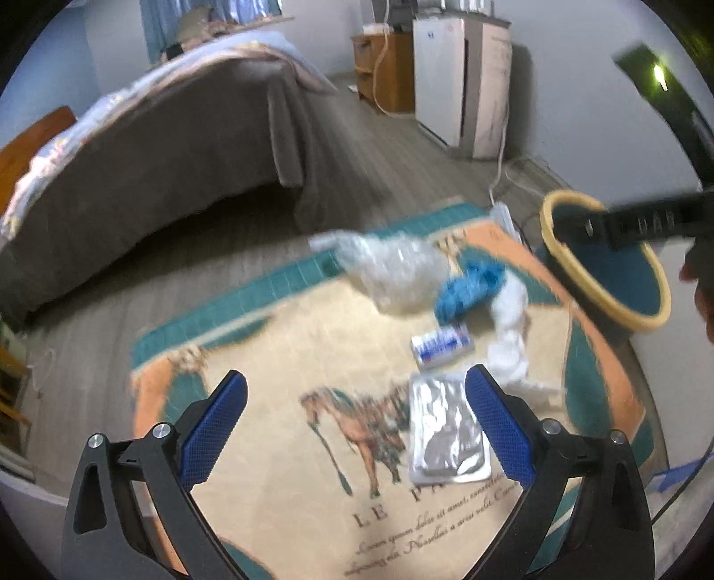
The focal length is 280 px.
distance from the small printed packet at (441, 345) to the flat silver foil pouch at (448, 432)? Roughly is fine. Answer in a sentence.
It's about 8 cm.
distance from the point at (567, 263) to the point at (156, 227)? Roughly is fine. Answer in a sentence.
It's about 90 cm.
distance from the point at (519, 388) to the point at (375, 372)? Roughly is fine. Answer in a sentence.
It's about 12 cm.
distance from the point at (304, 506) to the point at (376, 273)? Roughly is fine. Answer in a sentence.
It's about 22 cm.
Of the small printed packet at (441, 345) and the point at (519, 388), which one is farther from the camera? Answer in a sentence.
The farther one is the small printed packet at (441, 345).
